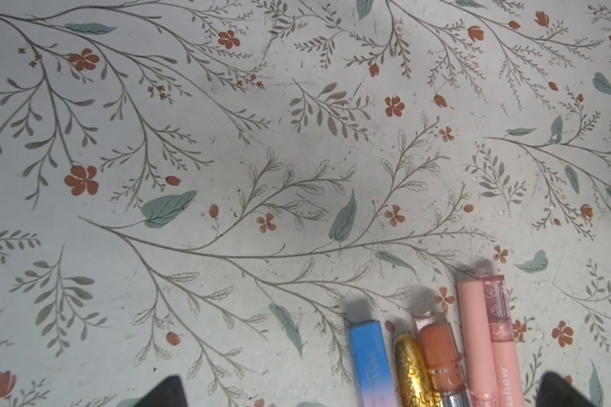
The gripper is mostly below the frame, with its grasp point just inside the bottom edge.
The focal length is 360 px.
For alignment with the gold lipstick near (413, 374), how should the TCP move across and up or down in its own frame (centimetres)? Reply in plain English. Move the gripper 3.2 centimeters right and 9.7 centimeters down.
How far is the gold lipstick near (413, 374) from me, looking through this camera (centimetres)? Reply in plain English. Estimated at 21.0 centimeters.
